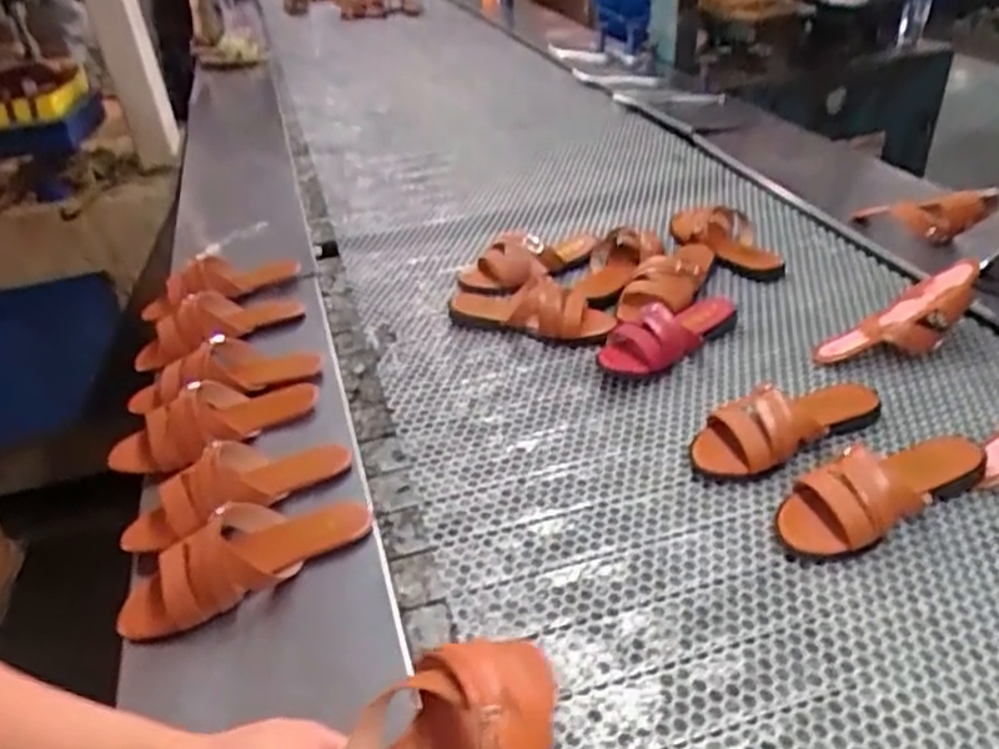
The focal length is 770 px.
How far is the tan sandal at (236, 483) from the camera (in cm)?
79.4
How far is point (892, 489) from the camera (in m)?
0.75
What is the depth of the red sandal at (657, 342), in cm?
103.0
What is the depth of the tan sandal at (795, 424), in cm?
87.1
